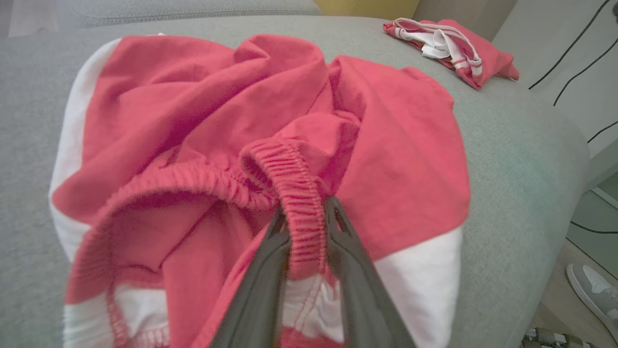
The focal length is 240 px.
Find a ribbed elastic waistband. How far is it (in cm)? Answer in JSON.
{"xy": [299, 213], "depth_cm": 8.6}
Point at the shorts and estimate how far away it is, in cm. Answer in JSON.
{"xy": [193, 106], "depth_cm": 11.4}
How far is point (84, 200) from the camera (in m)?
0.09
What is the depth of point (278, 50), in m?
0.14
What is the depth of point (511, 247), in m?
0.17
